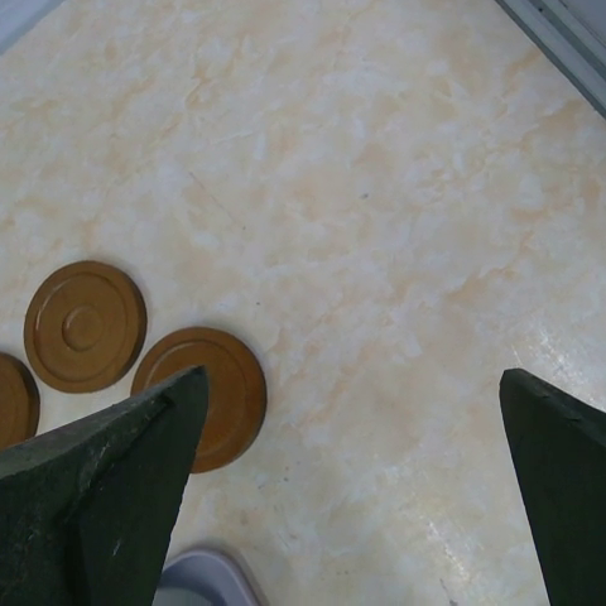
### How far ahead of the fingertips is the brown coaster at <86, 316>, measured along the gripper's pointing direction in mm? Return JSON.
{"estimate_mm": 174}

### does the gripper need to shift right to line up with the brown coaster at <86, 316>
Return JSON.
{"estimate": false}

